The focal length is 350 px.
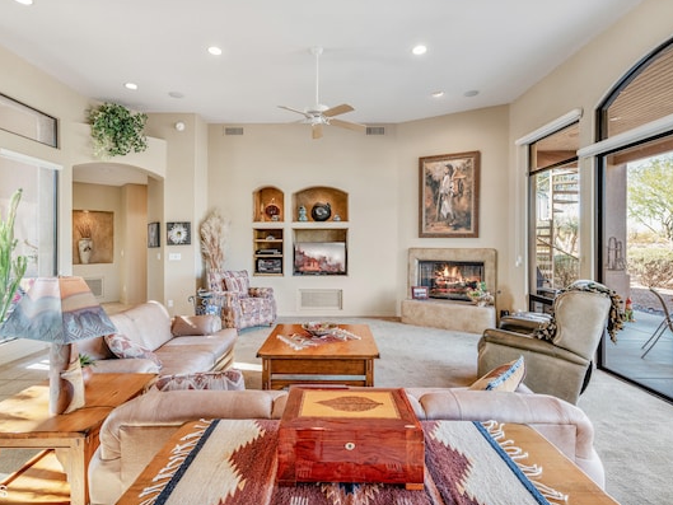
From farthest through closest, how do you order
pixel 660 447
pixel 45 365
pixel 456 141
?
pixel 456 141
pixel 45 365
pixel 660 447

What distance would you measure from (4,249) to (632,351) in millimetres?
6974

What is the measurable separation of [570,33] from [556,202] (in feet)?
6.50

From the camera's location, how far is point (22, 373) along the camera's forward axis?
3.60m

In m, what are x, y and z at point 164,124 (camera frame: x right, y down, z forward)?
(-2.90, -2.17, 5.82)

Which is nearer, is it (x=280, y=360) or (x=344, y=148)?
(x=280, y=360)

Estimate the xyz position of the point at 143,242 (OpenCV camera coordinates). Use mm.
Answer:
(-4418, -240, 7916)

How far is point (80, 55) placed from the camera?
395 cm

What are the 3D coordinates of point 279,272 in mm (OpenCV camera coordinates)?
(-1089, 376, 6660)

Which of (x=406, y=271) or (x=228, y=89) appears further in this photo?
(x=406, y=271)

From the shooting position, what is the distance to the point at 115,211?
26.6 feet

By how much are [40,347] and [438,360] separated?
4.97m

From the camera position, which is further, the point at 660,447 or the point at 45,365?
the point at 45,365

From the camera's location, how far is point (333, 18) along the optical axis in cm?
336

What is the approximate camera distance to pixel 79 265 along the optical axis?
7.61 m

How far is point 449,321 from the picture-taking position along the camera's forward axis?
5.59 meters

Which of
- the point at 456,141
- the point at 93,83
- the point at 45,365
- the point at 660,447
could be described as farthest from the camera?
the point at 456,141

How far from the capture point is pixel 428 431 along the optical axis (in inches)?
47.5

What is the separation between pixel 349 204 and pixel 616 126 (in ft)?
12.7

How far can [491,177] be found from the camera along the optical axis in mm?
5826

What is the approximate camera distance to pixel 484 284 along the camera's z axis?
19.0 feet

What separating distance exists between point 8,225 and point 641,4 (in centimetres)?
695

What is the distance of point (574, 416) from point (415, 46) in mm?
3865
